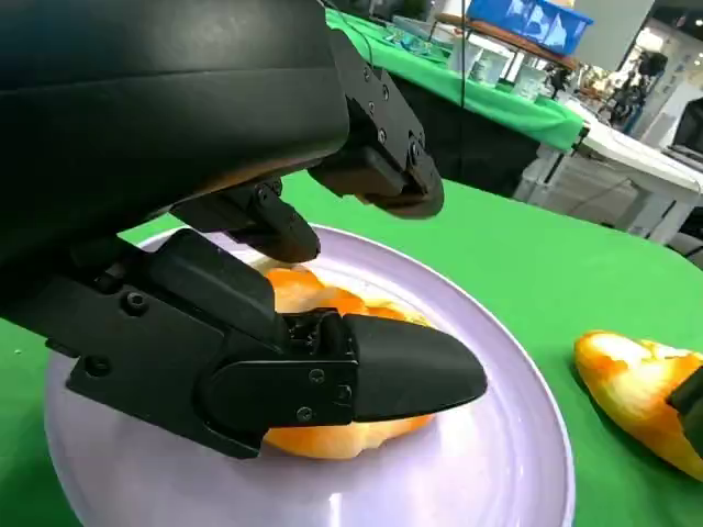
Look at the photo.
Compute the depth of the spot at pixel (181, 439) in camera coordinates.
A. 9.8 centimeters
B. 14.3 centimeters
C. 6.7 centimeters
B.
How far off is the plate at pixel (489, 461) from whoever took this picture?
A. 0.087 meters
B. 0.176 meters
B.
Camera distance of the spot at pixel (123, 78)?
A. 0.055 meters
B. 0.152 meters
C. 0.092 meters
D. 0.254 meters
A.
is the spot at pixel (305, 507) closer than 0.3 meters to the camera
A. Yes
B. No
A.
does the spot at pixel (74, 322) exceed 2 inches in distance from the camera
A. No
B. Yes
B.
